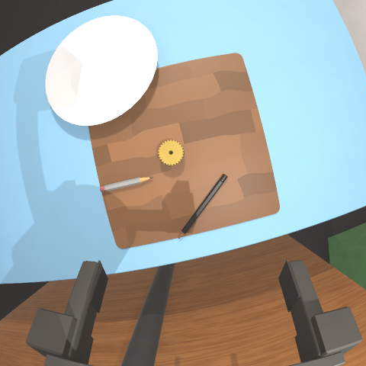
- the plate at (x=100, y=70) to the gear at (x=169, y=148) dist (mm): 204
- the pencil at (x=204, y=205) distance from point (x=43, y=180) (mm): 312
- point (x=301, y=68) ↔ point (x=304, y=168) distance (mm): 196
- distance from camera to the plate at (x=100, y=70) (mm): 379
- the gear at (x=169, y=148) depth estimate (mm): 361
